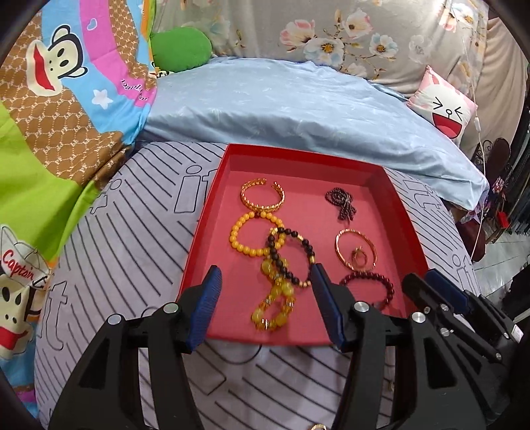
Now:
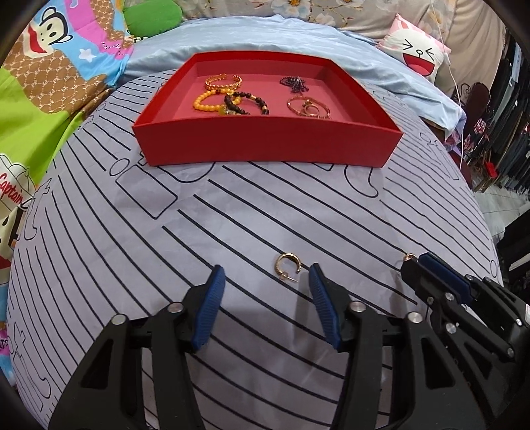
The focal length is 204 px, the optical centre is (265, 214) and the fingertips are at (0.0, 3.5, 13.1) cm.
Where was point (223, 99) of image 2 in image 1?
[266, 238]
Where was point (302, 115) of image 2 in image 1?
[350, 269]
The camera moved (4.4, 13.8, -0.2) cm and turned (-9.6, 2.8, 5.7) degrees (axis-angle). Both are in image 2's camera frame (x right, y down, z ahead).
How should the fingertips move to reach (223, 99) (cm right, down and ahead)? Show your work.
Match in image 1: (266, 238)
Lens distortion: too large to triangulate
Estimated depth ~ 24.2 cm
Right of the camera ~ -5.7 cm
Down from the camera ~ -15.7 cm
From the fingertips = (right, down, depth) - fingertips = (-5.7, -15.7, 24.2) - (0.0, 3.5, 13.1) = (-5.7, -19.2, 11.1) cm
Between the fingers? no
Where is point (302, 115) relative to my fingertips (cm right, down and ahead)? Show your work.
Match in image 1: (350, 269)
Lens distortion: too large to triangulate
Estimated depth ~ 22.9 cm
Right of the camera ~ 4.6 cm
Down from the camera ~ -12.3 cm
From the fingertips = (right, down, depth) - fingertips = (4.6, -12.3, 22.9) - (0.0, 3.5, 13.1) = (4.6, -15.8, 9.8) cm
Between the fingers? no
